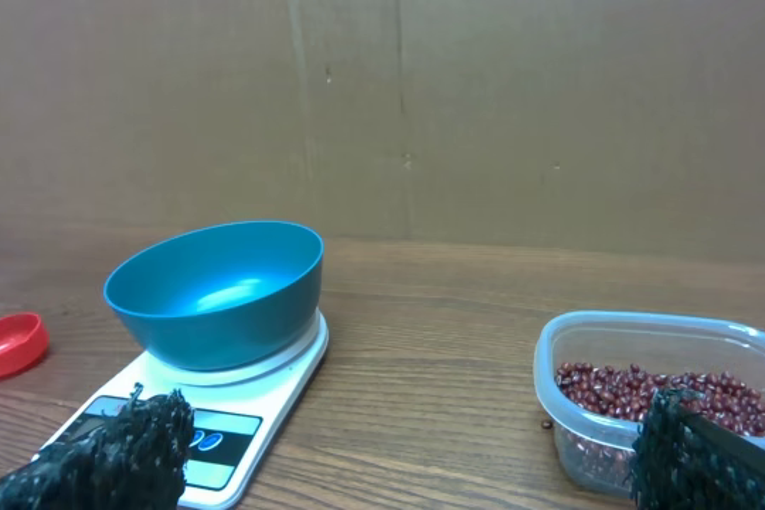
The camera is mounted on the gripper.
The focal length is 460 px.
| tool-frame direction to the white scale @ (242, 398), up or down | down |
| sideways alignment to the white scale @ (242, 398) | left by 13.3 cm |
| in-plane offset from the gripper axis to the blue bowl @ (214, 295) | left by 19.8 cm and down by 14.8 cm |
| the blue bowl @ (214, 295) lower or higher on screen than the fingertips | higher |
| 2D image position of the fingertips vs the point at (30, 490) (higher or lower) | higher |
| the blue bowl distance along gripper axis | 30.9 cm |
